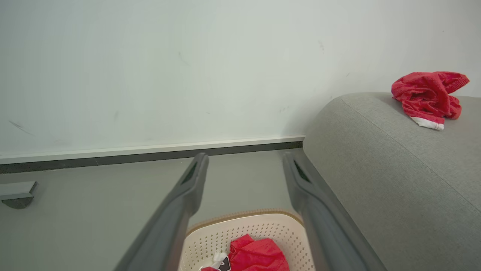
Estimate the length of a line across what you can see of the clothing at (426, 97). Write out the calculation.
Physical span: about 12.9 cm
Endpoints: (420, 125), (433, 72)
Span in pixels = sqrt((433 - 420)^2 + (125 - 72)^2) = 55 px
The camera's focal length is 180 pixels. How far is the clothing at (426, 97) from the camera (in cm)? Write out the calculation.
Depth = focal length * physical span / span in pixels = 180 * 12.9 / 55 = 42.2 cm
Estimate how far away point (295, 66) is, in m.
0.61
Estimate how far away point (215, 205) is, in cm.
58.9
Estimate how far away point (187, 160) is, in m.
0.72
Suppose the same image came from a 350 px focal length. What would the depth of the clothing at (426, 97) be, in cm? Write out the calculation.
Depth = focal length * physical span / span in pixels = 350 * 12.9 / 55 = 82.1 cm
